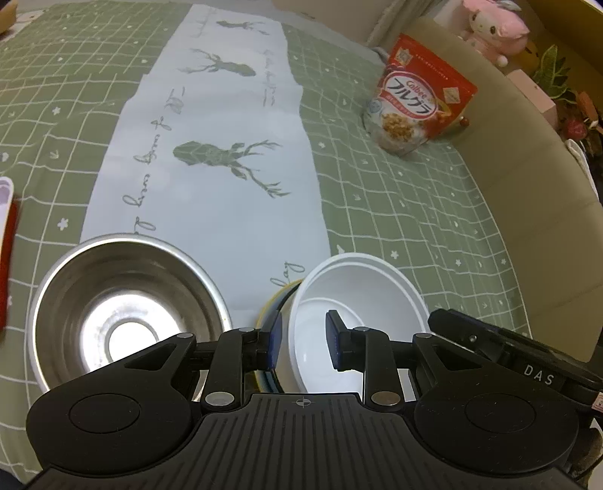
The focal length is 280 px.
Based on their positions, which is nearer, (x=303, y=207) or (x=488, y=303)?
(x=303, y=207)

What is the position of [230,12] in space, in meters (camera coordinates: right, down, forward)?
(-0.227, -0.751, 0.637)

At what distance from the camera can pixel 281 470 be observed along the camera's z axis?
4.0cm

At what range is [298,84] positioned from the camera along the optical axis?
0.527 meters

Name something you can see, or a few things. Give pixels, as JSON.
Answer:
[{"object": "bowl", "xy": [358, 302]}]

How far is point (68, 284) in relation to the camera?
0.596ft

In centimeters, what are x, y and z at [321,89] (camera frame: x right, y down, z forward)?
(4.4, -36.5, 57.0)

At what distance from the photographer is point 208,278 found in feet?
0.732

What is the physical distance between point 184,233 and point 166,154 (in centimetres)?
11.8

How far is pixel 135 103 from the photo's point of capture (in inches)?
12.64

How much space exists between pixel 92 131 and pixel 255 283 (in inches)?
11.86

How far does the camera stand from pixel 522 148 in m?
0.536

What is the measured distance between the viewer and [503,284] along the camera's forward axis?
0.548 meters

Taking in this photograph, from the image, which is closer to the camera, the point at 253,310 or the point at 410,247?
the point at 253,310

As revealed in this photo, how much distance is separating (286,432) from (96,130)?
0.405m

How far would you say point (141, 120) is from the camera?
0.318 meters

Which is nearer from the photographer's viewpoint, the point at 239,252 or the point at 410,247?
the point at 239,252

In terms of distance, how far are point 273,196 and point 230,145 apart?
101mm
